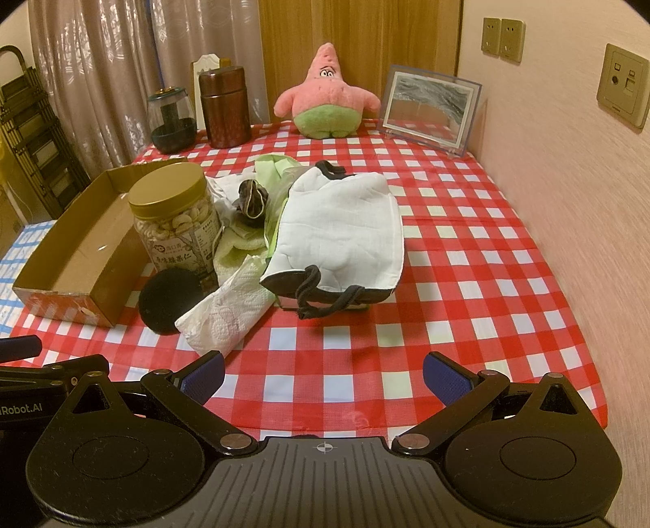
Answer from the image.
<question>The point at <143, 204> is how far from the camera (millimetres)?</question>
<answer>Roughly 258 mm.</answer>
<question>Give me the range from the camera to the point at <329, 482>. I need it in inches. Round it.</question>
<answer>About 2 in from the camera.</answer>
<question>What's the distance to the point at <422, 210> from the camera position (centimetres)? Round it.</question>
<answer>Its depth is about 44 cm.</answer>
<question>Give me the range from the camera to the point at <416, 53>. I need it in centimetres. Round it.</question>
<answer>Close to 58 cm.</answer>
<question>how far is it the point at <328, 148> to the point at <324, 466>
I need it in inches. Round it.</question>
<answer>Somewhere around 25 in.</answer>
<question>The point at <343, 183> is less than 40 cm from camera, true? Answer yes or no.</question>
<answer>Yes</answer>
